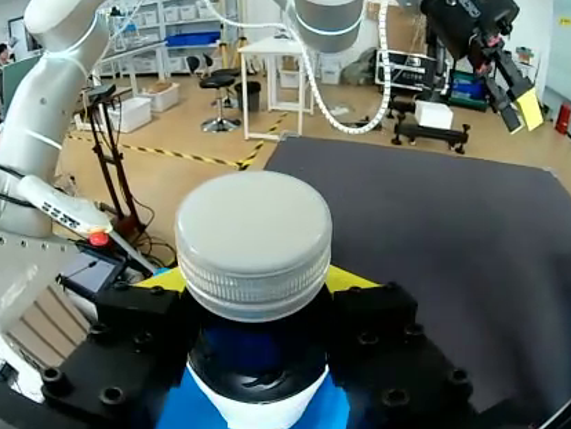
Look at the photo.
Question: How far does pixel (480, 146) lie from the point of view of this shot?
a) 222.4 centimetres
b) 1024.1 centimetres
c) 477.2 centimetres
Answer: a) 222.4 centimetres

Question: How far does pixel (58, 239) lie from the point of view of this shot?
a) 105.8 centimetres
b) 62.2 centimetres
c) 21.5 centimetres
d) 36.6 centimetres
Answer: d) 36.6 centimetres

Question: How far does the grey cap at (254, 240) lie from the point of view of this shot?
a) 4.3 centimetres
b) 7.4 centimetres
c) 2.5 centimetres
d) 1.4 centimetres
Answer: b) 7.4 centimetres

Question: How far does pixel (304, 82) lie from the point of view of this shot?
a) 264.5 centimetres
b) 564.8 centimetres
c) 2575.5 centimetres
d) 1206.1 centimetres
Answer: a) 264.5 centimetres

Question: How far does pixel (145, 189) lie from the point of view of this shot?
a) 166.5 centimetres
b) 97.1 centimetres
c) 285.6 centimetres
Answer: a) 166.5 centimetres

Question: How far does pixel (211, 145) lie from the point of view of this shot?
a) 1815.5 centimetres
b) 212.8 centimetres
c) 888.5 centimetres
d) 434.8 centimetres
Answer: b) 212.8 centimetres

